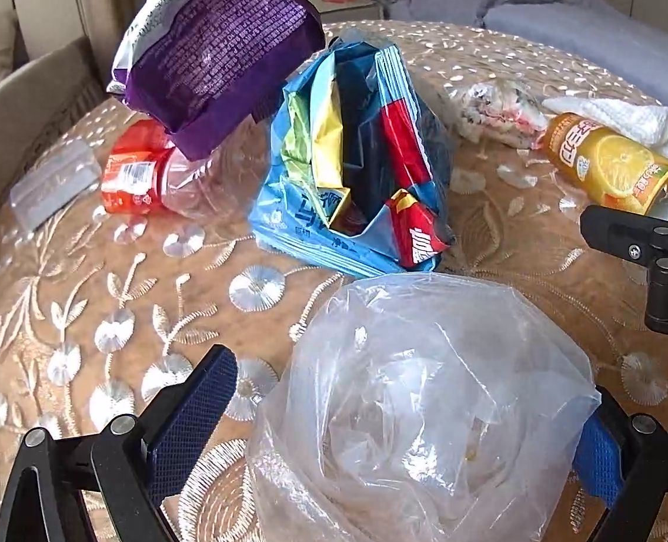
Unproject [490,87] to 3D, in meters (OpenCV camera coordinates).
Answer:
(0.091, -0.110, 0.182)

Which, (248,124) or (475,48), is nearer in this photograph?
(248,124)

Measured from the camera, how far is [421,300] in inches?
3.23

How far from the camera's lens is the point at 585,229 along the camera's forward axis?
4.76 inches

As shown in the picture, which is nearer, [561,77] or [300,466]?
[300,466]

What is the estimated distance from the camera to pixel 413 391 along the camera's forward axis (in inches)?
2.79

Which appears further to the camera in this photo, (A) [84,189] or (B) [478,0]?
(B) [478,0]

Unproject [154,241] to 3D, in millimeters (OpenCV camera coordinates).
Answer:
(-99, -15, 182)

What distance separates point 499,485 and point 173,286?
0.152 metres

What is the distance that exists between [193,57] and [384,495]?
0.152m

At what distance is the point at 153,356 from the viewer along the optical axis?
13.5 centimetres

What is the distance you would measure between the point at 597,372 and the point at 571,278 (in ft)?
0.155

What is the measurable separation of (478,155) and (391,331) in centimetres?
16.5

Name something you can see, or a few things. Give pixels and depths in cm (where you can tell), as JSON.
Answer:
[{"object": "cup", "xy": [619, 164], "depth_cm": 12.6}, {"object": "purple snack bag", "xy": [214, 29], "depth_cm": 11.1}, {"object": "blue snack bag", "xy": [356, 175], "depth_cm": 11.1}, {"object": "embroidered cloth", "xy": [84, 305], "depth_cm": 15.8}, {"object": "crushed red-labelled bottle", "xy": [156, 175], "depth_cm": 16.5}, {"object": "crumpled clear plastic bag", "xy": [414, 434]}]

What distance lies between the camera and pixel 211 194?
6.50 inches

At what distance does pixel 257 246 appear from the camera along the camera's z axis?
0.556 feet

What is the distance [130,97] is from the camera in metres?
0.111

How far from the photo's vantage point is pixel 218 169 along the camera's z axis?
15.7 centimetres
